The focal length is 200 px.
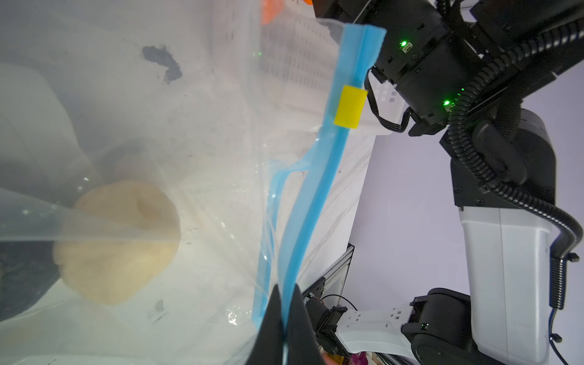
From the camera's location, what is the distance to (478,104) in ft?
0.502

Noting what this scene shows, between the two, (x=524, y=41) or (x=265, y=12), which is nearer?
(x=524, y=41)

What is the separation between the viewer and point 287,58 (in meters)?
0.269

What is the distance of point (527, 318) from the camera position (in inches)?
7.39

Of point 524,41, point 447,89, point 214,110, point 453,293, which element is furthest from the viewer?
point 453,293

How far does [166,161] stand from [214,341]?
0.292 meters

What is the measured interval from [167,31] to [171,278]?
0.776 feet

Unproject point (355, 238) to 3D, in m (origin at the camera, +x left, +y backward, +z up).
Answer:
(-0.264, -0.787, -0.213)

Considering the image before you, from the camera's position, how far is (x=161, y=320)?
0.805 feet

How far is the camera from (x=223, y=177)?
0.824 feet

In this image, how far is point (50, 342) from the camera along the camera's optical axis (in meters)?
0.172

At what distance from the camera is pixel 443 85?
163mm

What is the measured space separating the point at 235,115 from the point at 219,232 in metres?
0.143

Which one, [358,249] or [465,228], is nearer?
[465,228]

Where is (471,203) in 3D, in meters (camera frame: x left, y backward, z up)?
(-0.161, -0.179, -0.020)

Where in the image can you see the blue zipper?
[316, 195]

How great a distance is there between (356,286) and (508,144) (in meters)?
0.817

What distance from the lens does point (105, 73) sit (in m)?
0.149
